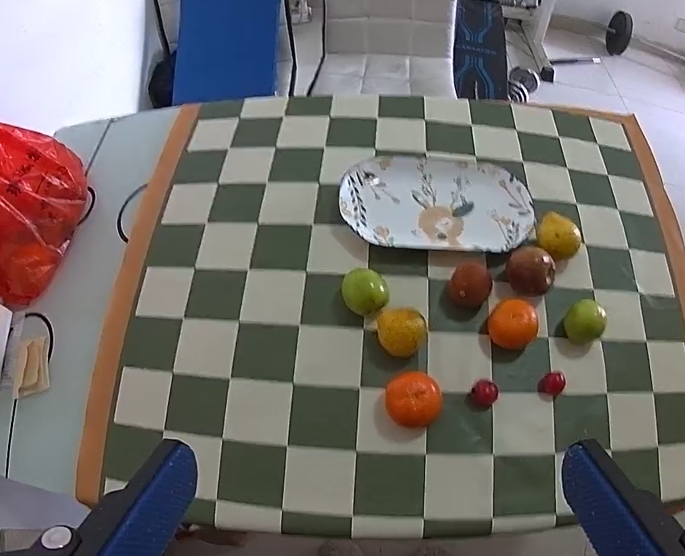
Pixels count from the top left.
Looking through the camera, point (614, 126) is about 0.706m away.
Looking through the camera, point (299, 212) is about 0.634m away.
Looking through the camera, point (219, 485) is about 0.464m away.
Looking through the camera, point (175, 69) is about 1.099m away.
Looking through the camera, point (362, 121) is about 0.716m away.
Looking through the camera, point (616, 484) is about 0.080m away.
